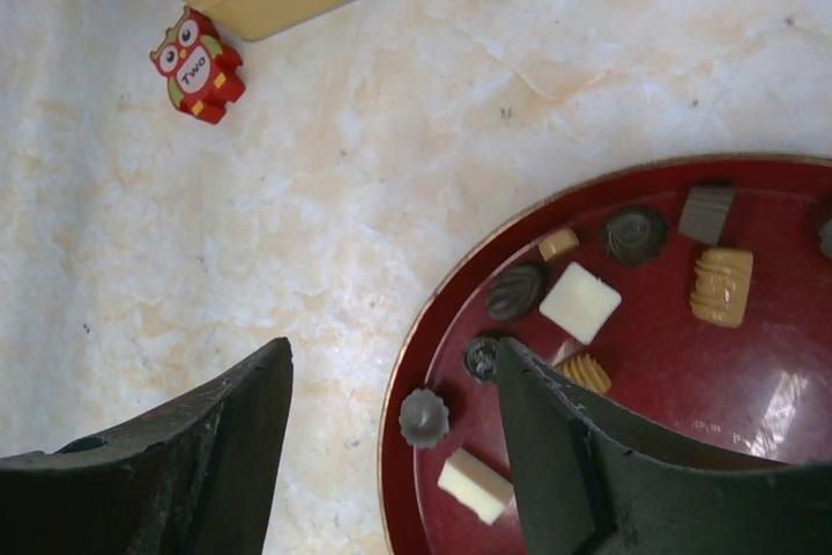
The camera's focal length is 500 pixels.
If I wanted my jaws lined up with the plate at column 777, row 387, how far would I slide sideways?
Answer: Right 6 inches.
